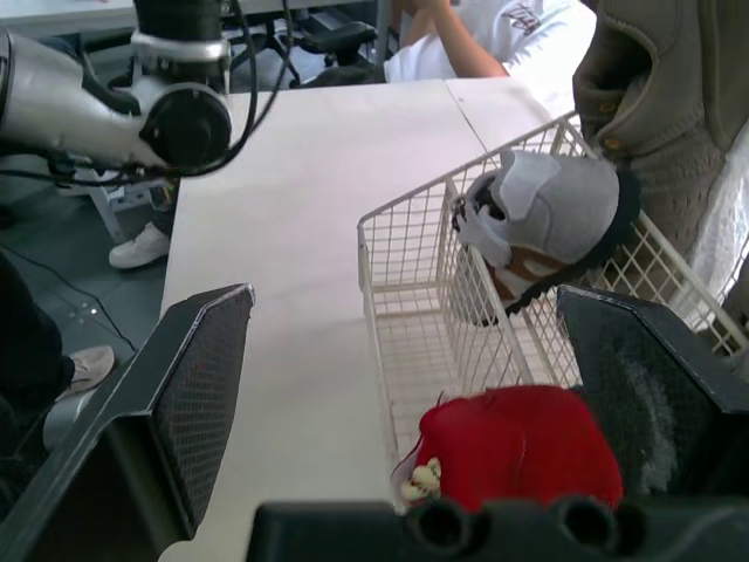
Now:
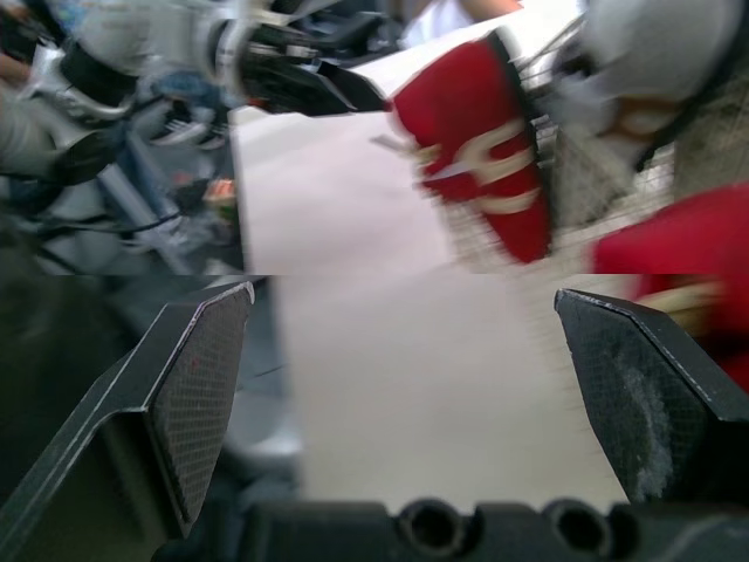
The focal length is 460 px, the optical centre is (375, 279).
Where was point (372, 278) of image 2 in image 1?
[283, 315]
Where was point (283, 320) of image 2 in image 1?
hidden
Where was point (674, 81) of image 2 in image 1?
[557, 251]
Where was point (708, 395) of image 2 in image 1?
on the gripper
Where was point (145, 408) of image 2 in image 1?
on the gripper
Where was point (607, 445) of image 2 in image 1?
on the gripper
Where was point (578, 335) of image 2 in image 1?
on the gripper
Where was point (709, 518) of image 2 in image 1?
on the gripper
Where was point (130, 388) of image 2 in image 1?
on the gripper
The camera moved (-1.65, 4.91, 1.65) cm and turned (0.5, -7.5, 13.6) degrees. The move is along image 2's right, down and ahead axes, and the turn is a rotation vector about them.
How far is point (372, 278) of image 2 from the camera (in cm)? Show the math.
Match in image 1: (283, 315)
Lens distortion: small
With the camera's turn undone = (283, 315) rotated by (-0.5, 7.5, -13.6) degrees = (355, 332)
Parallax in y = 332 - 278 = 54 px
Pixels from centre = 332 - 279 = 53 px
Depth = (focal length * move down - pixels from centre * move ahead) / parallax = (460 * 4.91 - 53 * 1.65) / 54 = (2258.6 - 87.45) / 54 = 2171.15 / 54 = 40.2 cm
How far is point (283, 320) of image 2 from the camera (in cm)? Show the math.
Match in image 1: hidden, so can't triangulate
Depth by eye: about 39.8 cm
